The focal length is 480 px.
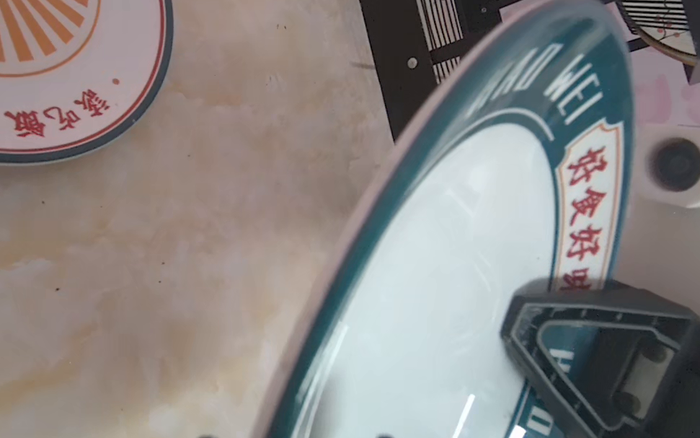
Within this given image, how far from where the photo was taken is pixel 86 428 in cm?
20.3

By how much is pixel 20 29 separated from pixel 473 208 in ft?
0.68

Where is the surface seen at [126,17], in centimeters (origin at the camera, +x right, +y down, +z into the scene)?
(-12.1, -10.1, 24.3)

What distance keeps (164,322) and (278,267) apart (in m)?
0.09

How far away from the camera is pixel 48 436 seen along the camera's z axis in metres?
0.19

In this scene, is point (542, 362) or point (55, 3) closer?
point (542, 362)

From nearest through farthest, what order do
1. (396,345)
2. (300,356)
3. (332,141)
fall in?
(300,356) → (396,345) → (332,141)

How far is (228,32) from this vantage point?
12.42 inches

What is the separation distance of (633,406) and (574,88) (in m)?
0.13

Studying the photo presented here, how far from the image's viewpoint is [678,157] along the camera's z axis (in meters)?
0.23

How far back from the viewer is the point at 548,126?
0.503 ft

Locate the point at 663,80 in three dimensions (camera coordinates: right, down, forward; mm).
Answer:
(402, -171, 674)

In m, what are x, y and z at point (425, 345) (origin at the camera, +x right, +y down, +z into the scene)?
(0.021, 0.034, 0.148)

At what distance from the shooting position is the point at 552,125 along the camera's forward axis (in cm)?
15.5

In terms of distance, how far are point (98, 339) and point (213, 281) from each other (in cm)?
7.3

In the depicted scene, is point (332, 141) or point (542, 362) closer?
point (542, 362)

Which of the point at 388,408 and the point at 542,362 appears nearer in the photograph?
the point at 388,408

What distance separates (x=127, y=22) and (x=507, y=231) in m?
0.21

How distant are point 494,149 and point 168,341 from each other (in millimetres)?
185

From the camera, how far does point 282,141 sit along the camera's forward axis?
13.52 inches

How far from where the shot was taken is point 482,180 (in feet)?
0.47

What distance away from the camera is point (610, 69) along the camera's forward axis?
151 mm

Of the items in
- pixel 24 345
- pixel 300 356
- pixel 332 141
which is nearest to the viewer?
pixel 300 356
